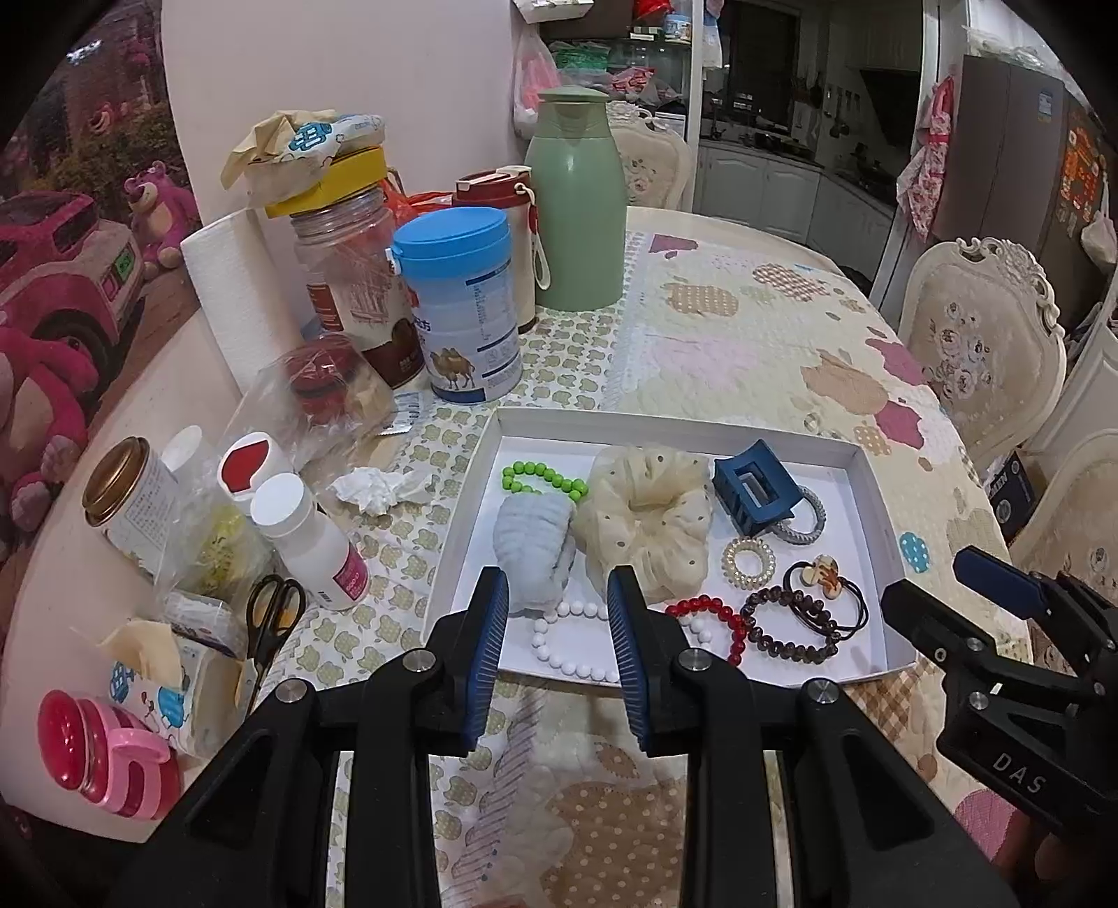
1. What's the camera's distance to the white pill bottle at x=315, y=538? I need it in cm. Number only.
23.3
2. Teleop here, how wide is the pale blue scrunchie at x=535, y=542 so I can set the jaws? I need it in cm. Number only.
5.3
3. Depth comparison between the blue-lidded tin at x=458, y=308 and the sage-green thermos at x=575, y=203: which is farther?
sage-green thermos
